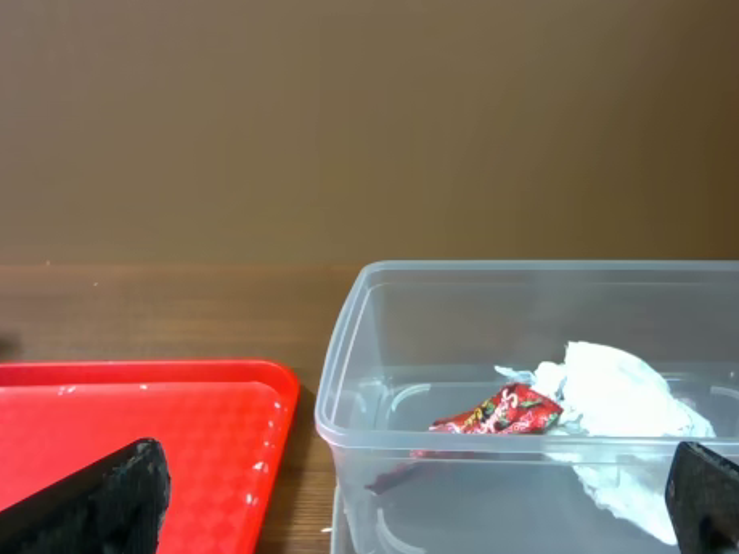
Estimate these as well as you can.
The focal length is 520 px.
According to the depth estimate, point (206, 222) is 64.4 cm from the camera.
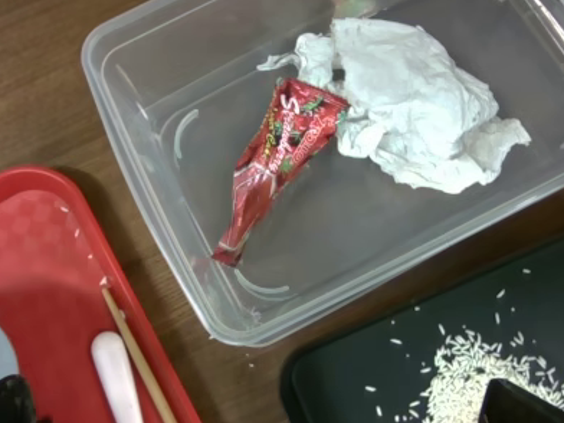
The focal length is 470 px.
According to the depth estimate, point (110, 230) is 32.8 cm from the camera.
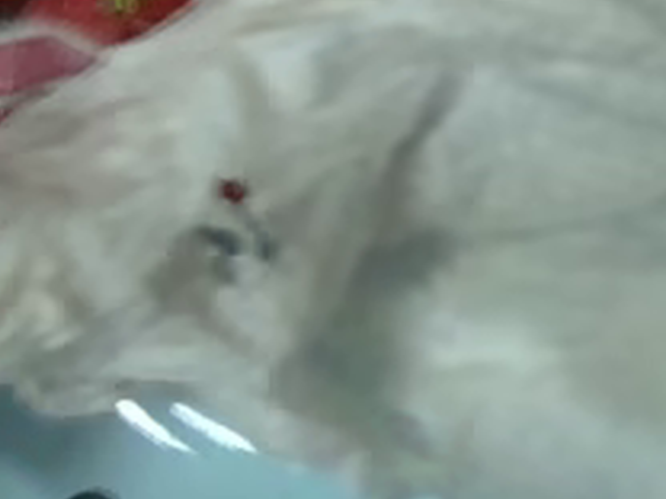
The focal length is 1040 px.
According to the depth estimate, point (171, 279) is 10.6 cm from the camera.
